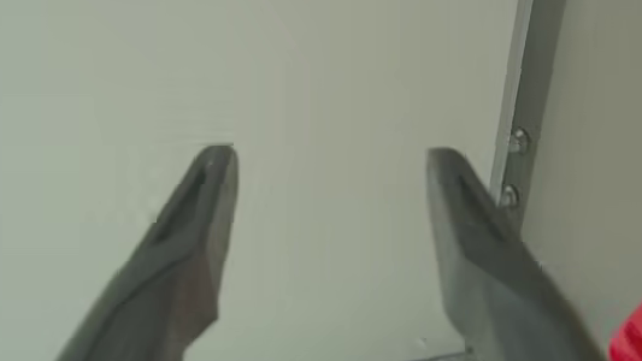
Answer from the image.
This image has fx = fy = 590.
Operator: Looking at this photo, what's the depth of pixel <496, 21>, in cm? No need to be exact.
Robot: 77 centimeters
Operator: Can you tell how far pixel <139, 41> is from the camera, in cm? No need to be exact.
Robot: 71 centimeters
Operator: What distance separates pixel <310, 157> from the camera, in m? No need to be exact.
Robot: 0.84 meters
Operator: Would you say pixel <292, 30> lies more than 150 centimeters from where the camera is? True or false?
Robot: false
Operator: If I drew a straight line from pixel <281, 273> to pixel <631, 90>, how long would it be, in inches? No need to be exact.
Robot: 22 inches
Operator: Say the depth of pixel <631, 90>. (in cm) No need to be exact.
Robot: 71 centimeters
